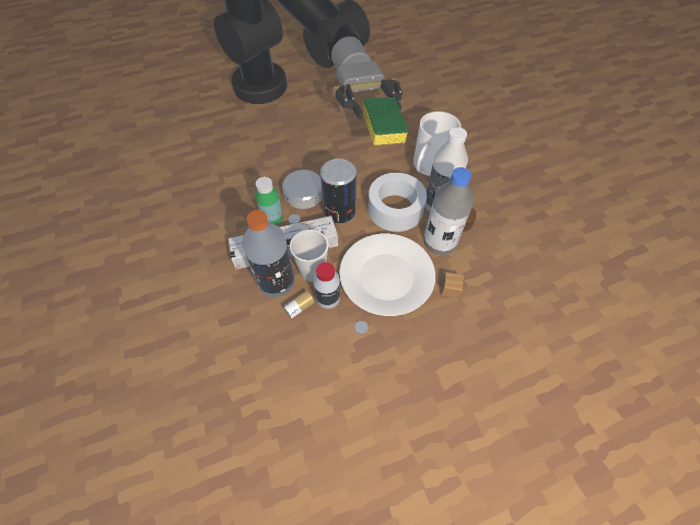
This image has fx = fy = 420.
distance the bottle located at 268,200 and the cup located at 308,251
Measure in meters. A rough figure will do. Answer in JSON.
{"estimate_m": 0.12}
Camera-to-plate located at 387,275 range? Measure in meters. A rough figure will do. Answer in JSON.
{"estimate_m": 0.78}
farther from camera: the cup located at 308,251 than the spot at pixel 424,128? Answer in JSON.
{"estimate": false}
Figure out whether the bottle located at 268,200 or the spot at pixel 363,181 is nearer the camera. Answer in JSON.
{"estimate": "bottle located at 268,200"}
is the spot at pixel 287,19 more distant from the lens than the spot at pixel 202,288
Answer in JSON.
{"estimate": true}
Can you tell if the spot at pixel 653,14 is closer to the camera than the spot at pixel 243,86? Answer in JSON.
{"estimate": false}
